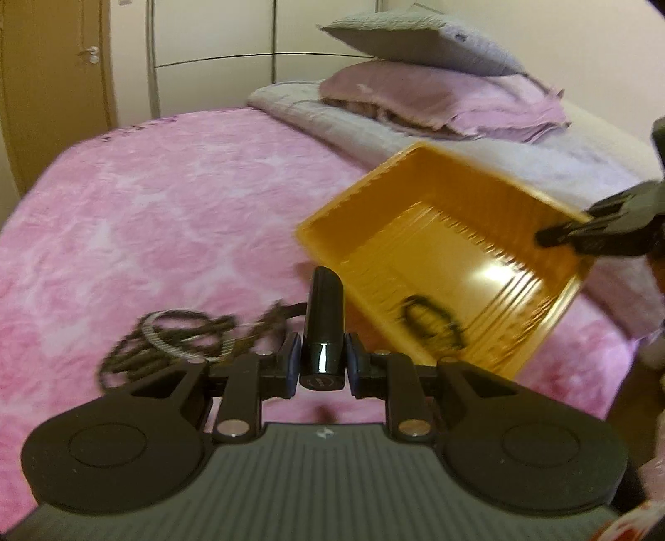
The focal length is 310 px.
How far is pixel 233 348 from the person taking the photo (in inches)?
9.39

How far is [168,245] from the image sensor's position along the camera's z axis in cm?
37.9

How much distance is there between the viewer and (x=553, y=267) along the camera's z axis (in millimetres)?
250

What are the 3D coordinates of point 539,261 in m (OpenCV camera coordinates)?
(0.222, -0.002, 0.265)

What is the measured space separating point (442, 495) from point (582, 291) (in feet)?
1.49

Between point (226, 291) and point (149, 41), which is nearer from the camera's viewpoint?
point (226, 291)

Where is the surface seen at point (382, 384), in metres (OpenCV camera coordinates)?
(0.018, 0.038, 0.091)

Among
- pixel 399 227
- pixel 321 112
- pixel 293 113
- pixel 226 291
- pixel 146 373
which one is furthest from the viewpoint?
pixel 293 113

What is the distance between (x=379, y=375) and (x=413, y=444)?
3.7 centimetres

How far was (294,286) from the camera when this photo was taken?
32.9 centimetres

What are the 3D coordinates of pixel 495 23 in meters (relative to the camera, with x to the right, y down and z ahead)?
(1.013, -1.419, 1.201)

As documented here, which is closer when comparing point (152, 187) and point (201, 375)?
point (201, 375)

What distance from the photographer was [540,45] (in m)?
1.04

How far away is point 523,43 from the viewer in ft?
3.69

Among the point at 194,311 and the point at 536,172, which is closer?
the point at 194,311

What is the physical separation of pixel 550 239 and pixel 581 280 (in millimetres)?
63

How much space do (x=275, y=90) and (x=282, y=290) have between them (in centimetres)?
95.8

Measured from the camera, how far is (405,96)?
1.845 feet

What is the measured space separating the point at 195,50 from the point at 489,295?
218.8 cm

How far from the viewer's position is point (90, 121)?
1.42 metres

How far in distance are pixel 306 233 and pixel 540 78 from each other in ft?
5.63

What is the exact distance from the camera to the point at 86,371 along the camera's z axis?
20.3 centimetres

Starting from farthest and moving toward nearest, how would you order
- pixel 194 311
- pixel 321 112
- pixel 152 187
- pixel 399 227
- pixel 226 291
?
pixel 321 112 > pixel 152 187 > pixel 399 227 > pixel 226 291 > pixel 194 311
